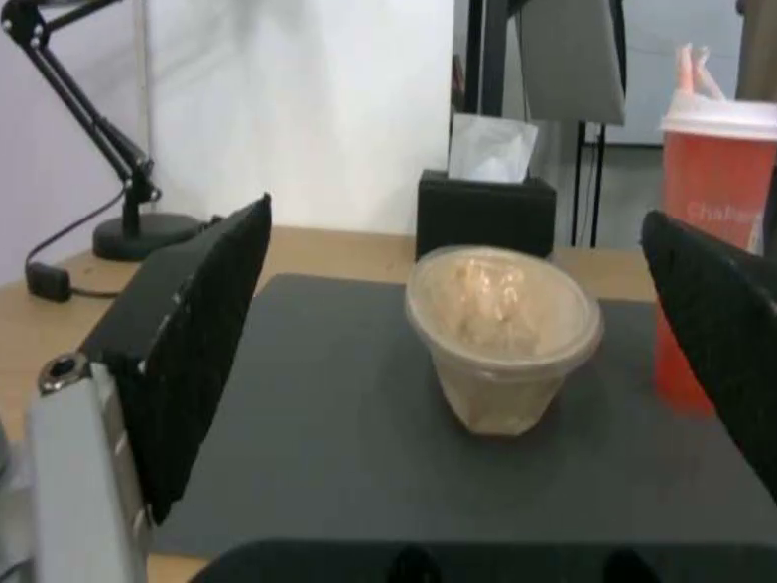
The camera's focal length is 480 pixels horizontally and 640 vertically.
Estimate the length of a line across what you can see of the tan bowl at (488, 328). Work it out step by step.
Real size: about 14.1 cm
Edges: (414, 268), (562, 388)
Size in the image = sqrt((562 - 414)^2 + (388 - 268)^2) = 191 px
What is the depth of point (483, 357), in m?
0.296
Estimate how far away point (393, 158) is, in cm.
84.2
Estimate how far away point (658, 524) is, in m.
0.284
